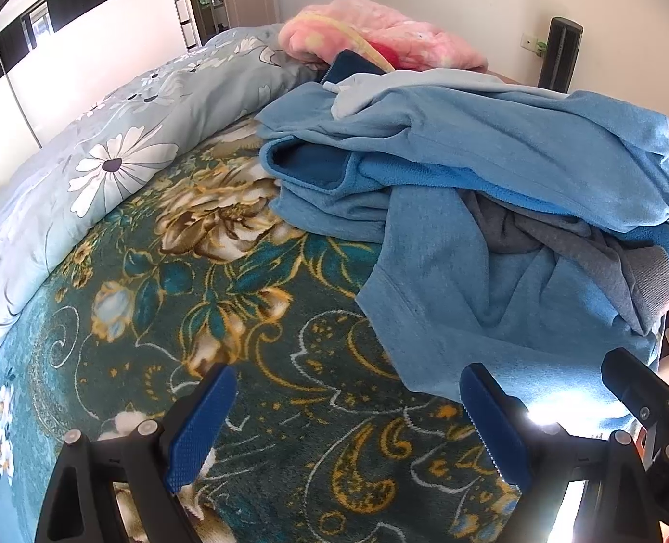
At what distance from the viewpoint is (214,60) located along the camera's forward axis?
21.78 inches

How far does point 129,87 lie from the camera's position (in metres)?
0.785

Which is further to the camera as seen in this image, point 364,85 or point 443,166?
point 364,85

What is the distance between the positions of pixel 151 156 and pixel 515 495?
54.7 centimetres

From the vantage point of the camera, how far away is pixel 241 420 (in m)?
0.185

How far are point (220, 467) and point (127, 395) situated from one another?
11.3 cm

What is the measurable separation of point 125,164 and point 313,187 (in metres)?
0.308

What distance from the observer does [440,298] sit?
7.99 inches

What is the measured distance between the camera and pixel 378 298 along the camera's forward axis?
205mm

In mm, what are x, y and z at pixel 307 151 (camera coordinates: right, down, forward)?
(-27, -117, 270)

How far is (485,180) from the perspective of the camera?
183 millimetres

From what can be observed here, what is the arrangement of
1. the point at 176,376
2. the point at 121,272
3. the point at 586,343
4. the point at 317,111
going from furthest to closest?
the point at 317,111 → the point at 121,272 → the point at 176,376 → the point at 586,343

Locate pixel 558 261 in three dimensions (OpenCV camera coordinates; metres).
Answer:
(0.166, -0.009, 0.175)

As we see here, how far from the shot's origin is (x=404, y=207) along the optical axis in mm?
228

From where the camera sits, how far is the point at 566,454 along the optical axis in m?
0.047

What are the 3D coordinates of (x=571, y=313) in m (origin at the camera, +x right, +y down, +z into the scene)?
(0.176, 0.030, 0.167)

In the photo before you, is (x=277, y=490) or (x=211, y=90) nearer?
(x=277, y=490)

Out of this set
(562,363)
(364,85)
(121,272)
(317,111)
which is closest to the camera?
(562,363)

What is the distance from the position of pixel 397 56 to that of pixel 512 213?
16.69 inches

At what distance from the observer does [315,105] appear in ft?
1.248

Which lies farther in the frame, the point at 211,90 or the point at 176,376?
the point at 211,90

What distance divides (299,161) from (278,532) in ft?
1.001

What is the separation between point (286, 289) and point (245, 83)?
0.385m
